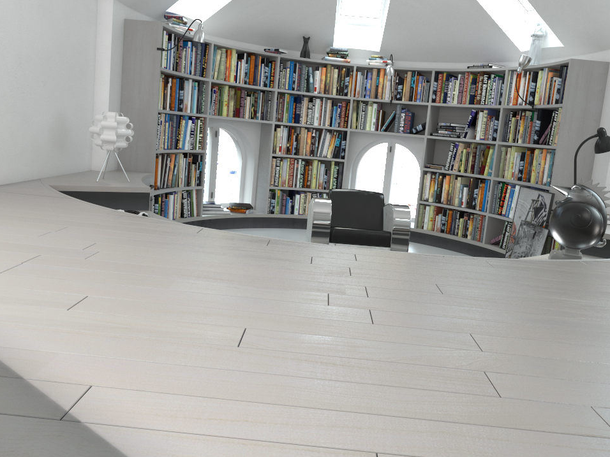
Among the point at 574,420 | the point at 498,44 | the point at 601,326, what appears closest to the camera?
the point at 574,420

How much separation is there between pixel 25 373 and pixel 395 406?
28.8 inches

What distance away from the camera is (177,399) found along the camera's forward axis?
3.55 feet

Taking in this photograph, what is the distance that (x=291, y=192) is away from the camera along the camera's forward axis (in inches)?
276

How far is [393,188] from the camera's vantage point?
31.3m

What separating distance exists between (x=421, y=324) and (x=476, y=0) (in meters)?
4.92

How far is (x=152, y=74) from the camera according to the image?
508 centimetres

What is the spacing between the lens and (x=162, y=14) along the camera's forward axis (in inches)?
218

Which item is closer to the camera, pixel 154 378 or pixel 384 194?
pixel 154 378

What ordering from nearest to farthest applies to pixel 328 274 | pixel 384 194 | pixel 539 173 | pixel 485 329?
pixel 485 329, pixel 328 274, pixel 539 173, pixel 384 194

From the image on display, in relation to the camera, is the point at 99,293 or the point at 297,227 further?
the point at 297,227

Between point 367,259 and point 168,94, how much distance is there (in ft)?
12.0

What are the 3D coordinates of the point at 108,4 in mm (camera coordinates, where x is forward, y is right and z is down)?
(4737, -1668, -1903)

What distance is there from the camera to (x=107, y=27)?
477cm

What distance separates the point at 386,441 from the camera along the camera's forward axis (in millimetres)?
1000

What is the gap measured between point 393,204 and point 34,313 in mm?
3662

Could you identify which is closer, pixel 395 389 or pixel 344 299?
pixel 395 389

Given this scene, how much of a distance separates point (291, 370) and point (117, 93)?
4411 mm

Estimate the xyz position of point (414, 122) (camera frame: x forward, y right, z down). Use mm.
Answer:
(6932, 1352, -1317)

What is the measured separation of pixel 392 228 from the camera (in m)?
4.70

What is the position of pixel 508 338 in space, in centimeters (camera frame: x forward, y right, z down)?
(159, 57, 31)

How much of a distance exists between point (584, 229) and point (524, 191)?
84.0 inches

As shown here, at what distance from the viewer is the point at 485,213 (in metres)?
6.10
